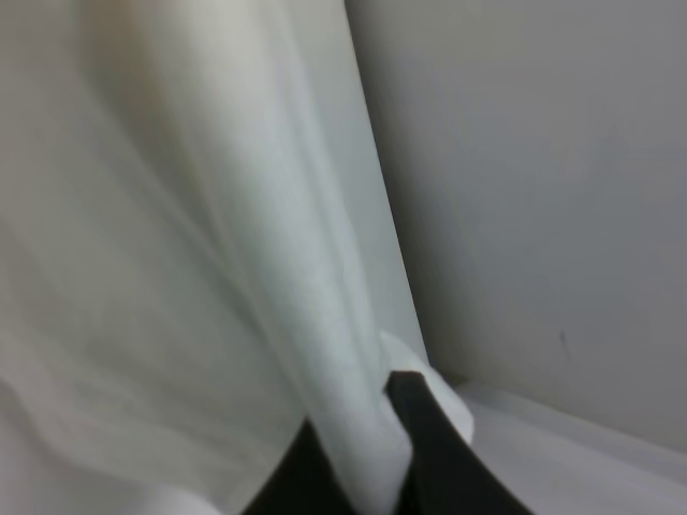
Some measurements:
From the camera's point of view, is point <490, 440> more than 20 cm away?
Yes.
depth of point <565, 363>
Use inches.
It's about 17.3 in away.
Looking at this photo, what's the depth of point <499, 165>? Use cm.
About 36.3 cm from the camera.
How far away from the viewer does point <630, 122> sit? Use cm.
The camera is 31.7 cm from point <630, 122>.
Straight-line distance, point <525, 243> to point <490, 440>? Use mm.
197 mm or so.
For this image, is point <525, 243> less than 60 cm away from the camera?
Yes.
